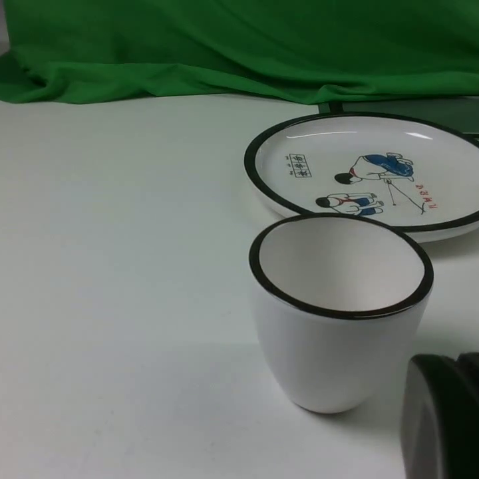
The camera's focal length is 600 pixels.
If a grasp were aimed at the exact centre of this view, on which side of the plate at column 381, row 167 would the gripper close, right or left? left
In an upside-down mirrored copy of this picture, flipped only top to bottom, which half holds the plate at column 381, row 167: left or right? right
